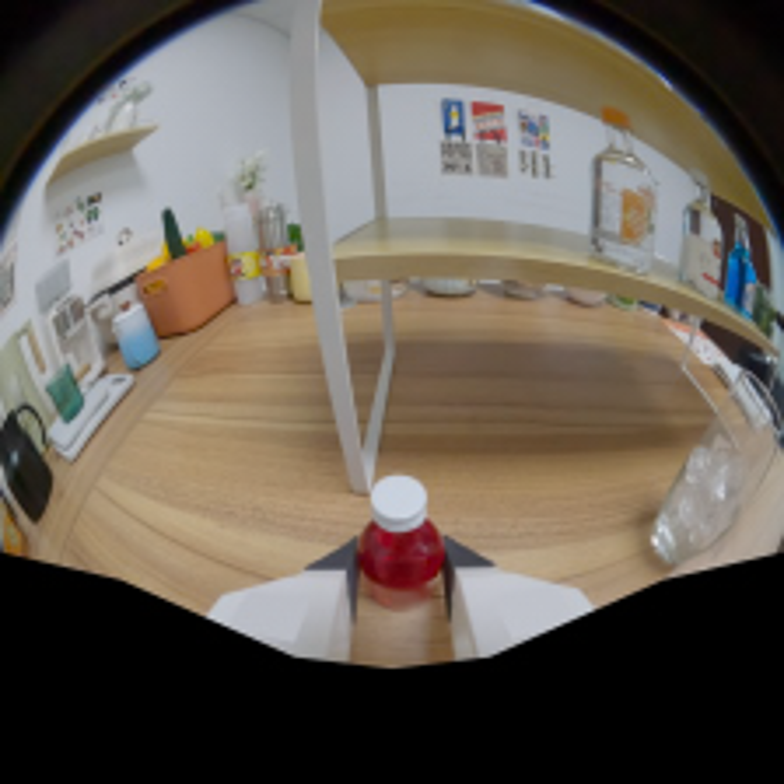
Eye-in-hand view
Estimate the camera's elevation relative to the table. approx. 0.18m
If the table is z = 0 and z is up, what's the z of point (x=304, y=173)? approx. 0.20m
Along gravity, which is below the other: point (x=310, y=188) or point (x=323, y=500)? point (x=323, y=500)
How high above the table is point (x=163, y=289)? approx. 0.11m
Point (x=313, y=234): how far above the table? approx. 0.17m
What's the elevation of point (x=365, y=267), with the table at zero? approx. 0.15m
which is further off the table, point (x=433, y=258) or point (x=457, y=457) point (x=433, y=258)
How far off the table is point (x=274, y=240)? approx. 0.13m
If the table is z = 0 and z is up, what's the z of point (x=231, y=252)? approx. 0.12m
